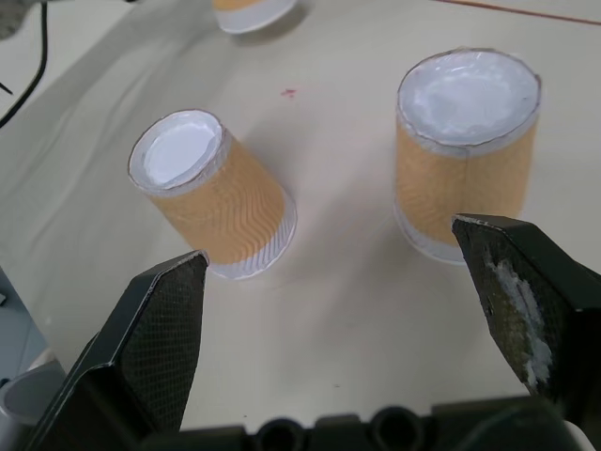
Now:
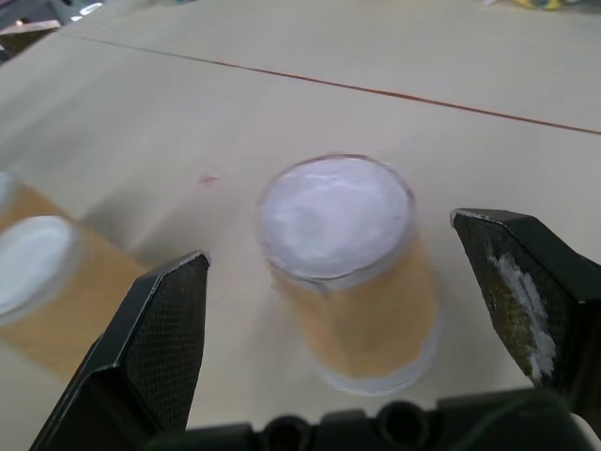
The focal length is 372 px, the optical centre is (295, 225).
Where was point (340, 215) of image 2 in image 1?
[472, 99]
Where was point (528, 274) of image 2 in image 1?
on the gripper
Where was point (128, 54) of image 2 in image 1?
out of view
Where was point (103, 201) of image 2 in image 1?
hidden
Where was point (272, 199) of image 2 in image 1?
[407, 90]
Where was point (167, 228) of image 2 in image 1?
[262, 136]
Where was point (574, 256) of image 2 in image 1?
on the gripper
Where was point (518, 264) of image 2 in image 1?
on the gripper
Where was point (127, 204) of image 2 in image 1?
hidden
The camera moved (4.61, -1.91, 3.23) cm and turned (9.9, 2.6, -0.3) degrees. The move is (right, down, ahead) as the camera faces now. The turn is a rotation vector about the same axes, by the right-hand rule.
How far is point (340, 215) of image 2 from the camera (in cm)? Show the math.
In image 1: (472, 99)
Lens distortion: small
Without the rotation = (472, 99) rotated by (-9.9, -2.6, 0.3) degrees = (445, 170)
Shift in x = 445 - 340 = 105 px
Pixels from centre = 445 - 295 = 150 px
Depth = (focal length * move right - pixels from centre * move ahead) / shift = (372 * 4.61 - 150 * 3.23) / 105 = (1714.92 - 484.5) / 105 = 1230.42 / 105 = 11.7 cm
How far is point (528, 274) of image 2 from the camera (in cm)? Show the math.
In image 1: it moves with the camera, so can't triangulate
Estimated depth ~ 6.8 cm
